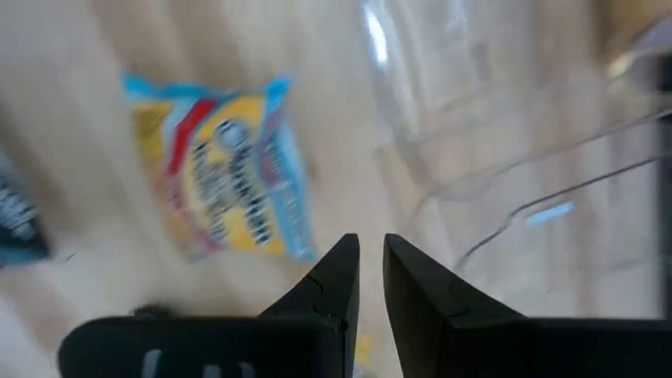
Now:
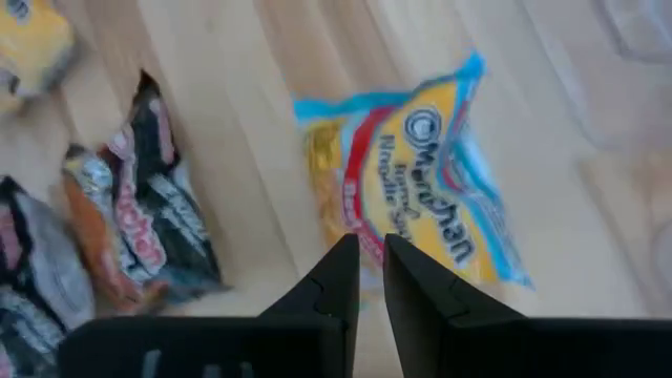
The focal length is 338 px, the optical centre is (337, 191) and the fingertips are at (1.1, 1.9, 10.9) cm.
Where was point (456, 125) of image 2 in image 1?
[267, 129]
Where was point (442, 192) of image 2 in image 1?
[255, 183]
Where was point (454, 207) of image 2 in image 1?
[261, 198]
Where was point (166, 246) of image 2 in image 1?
out of view
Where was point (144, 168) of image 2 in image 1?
out of view
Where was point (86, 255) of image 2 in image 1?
out of view
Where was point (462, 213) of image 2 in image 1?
[267, 204]
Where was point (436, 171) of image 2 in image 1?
[253, 162]
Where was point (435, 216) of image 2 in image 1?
[245, 206]
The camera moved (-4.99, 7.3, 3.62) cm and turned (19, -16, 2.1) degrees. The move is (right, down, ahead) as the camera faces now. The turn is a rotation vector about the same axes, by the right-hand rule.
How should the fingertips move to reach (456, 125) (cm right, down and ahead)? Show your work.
In image 1: (267, 129)
Lens distortion: small
Corrected for the turn = (267, 129) rotated by (-19, 16, -2.1) degrees = (363, 244)
Parallax in y = 244 - 125 = 119 px
Pixels from centre = 244 - 191 = 53 px
Depth = (focal length · move down - pixels from centre · move ahead) / parallax = (338 · 7.3 - 53 · 3.62) / 119 = (2467.4 - 191.86) / 119 = 2275.54 / 119 = 19.1 cm
Right of the camera = (x - centre x) · depth / focal length = (456 - 337) · 19.1 / 338 = 6.7 cm
Down from the camera = (y - centre y) · depth / focal length = (125 - 191) · 19.1 / 338 = -3.7 cm
From the fingertips = (right, down, depth) - fingertips = (6.7, -3.7, 19.1) - (1.1, 1.9, 10.9) = (5.6, -5.6, 8.2) cm
Is that point where the fingertips would close? no
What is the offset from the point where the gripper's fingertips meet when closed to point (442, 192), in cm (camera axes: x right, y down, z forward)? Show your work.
In image 1: (255, 183)
Lens distortion: small
Corrected for the turn = (255, 183) rotated by (-19, 16, -2.1) degrees = (352, 299)
Parallax in y = 299 - 192 = 107 px
Pixels from centre = 299 - 191 = 108 px
Depth = (focal length · move down - pixels from centre · move ahead) / parallax = (338 · 7.3 - 108 · 3.62) / 107 = (2467.4 - 390.96) / 107 = 2076.44 / 107 = 19.4 cm
Right of the camera = (x - centre x) · depth / focal length = (442 - 337) · 19.4 / 338 = 6.0 cm
Down from the camera = (y - centre y) · depth / focal length = (192 - 191) · 19.4 / 338 = 0.1 cm
From the fingertips = (right, down, depth) - fingertips = (6.0, 0.1, 19.4) - (1.1, 1.9, 10.9) = (4.9, -1.8, 8.5) cm
Is that point where the fingertips would close? no
